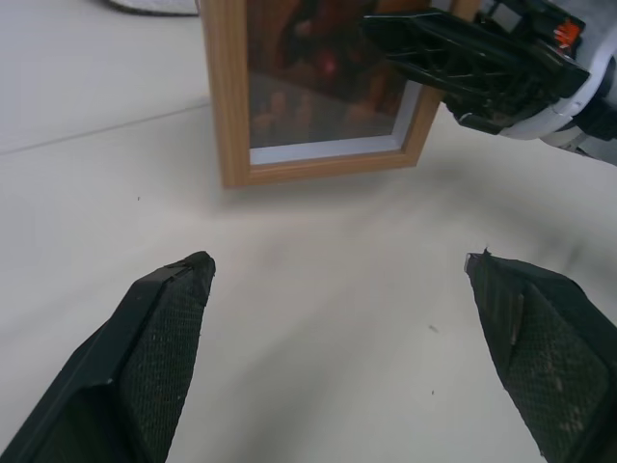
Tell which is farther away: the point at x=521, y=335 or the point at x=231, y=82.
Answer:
the point at x=231, y=82
